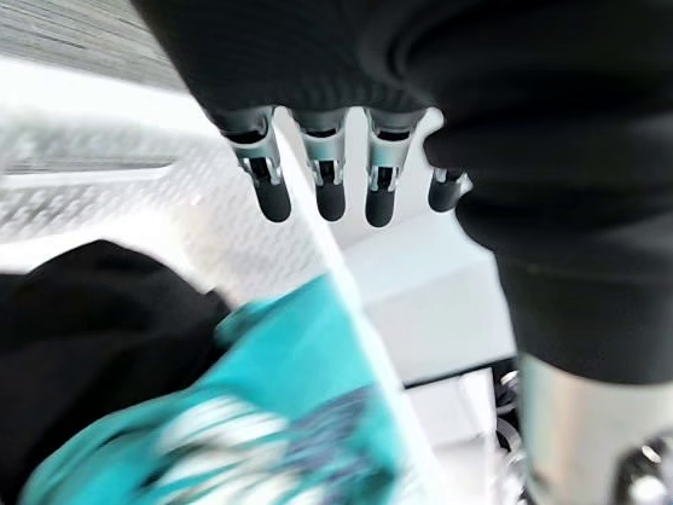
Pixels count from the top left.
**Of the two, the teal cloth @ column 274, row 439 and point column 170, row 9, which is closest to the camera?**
That's point column 170, row 9.

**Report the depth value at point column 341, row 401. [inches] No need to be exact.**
8 inches, roughly.

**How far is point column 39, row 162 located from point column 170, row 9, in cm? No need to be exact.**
My estimate is 21 centimeters.

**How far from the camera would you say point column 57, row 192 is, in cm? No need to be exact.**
Roughly 24 centimeters.

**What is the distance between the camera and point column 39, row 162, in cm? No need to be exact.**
Estimated at 22 centimeters.

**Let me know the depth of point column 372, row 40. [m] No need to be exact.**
I'd say 0.06 meters.

